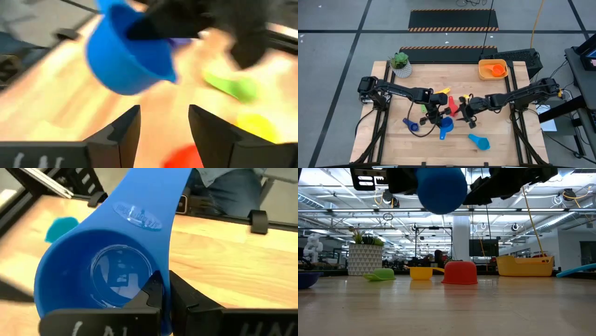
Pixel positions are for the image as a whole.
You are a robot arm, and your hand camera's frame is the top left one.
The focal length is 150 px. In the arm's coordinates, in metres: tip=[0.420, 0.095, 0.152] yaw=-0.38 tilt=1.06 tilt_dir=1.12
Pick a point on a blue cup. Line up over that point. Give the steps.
Blue cup: pixel (126, 58)
Where the gripper would land: (144, 162)
Error right in the picture: about -0.030 m
Error up in the picture: about 0.028 m
Picture right, in the arm's axes = (cos(yaw), sin(yaw)) = (cos(-0.38), sin(-0.38)) = (0.929, -0.371)
Picture up, in the arm's axes = (-sin(yaw), cos(yaw)) = (0.371, 0.929)
Move = error right * picture right + error up * picture up = -0.030 * (0.929, -0.371) + 0.028 * (0.371, 0.929) = (-0.017, 0.037) m
Target = tip + move = (0.420, 0.095) + (-0.017, 0.037) = (0.403, 0.132) m
Length of the move = sqrt((-0.017)^2 + 0.037^2) = 0.041 m
Already lined up (within 0.02 m)? 0.041 >= 0.02, so no
